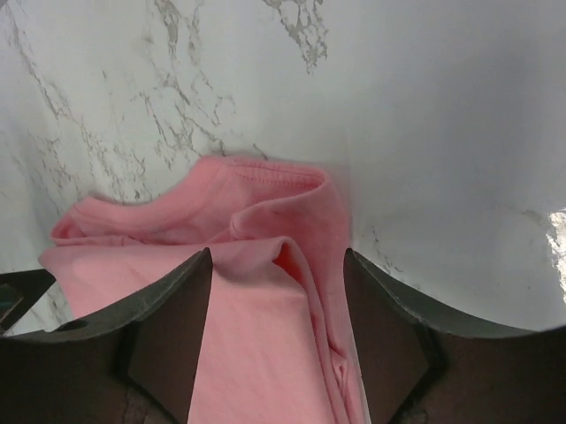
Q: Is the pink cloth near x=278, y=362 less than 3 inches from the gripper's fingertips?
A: Yes.
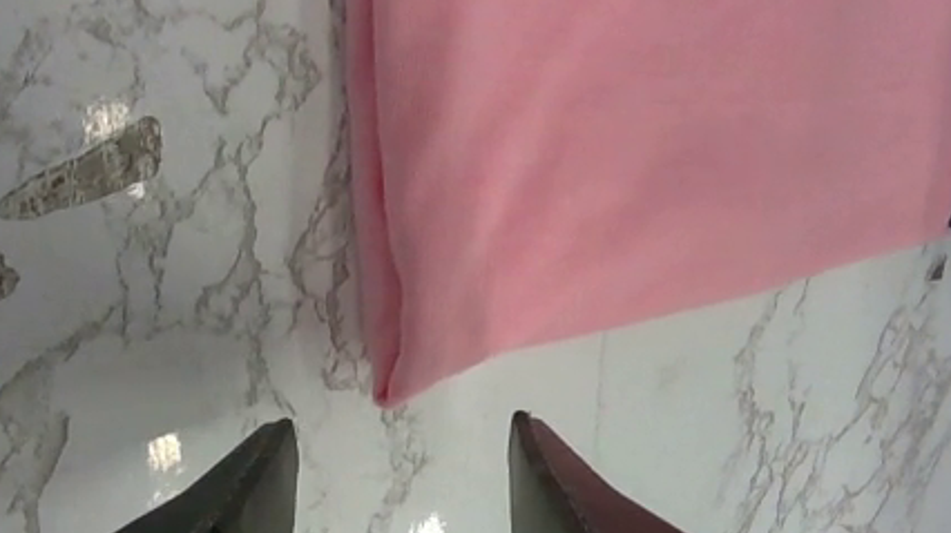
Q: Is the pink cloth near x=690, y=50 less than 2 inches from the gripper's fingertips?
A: No.
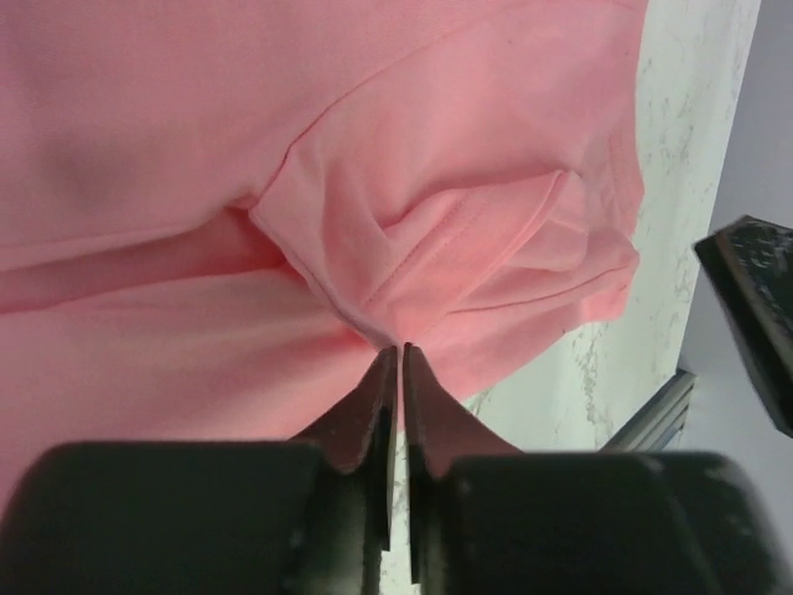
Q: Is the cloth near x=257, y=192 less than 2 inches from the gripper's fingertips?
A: No.
